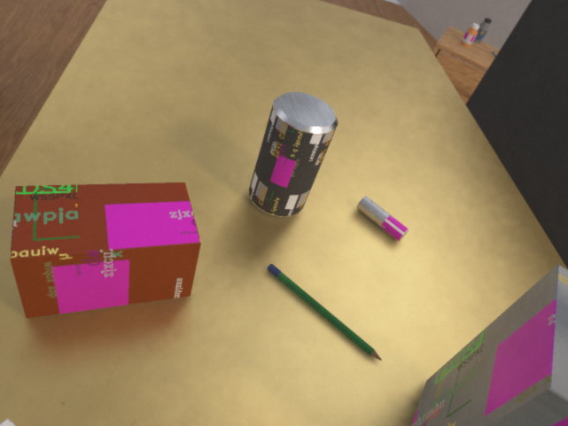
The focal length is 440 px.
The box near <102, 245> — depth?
31.1 cm
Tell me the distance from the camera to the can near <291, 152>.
41.8 cm
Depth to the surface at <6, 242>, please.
37.8 cm
